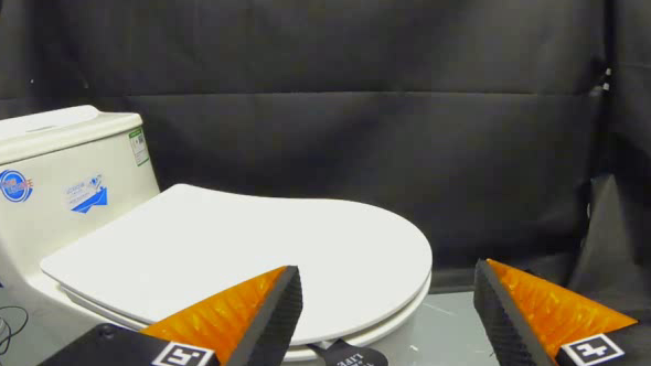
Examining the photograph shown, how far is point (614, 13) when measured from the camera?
58.0 cm

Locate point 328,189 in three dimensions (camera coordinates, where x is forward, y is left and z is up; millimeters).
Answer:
(823, -6, -16)

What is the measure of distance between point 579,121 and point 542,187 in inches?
8.64

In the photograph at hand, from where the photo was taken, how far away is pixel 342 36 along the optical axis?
708mm

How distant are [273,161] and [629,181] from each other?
852 millimetres

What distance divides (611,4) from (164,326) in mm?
1047

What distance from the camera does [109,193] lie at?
0.398 m

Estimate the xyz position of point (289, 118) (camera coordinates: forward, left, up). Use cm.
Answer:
(77.3, 8.0, 15.8)

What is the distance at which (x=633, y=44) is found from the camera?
55.1cm

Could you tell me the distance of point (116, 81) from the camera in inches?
30.20

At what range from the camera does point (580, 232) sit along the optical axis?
84.5cm

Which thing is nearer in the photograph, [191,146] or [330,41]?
[330,41]

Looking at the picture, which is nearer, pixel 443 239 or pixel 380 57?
pixel 380 57

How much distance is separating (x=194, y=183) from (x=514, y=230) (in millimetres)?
809

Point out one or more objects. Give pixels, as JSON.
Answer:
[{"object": "small round tag", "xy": [354, 363]}, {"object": "toilet", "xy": [114, 227]}]

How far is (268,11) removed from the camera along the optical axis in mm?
697

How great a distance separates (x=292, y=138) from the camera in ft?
2.584
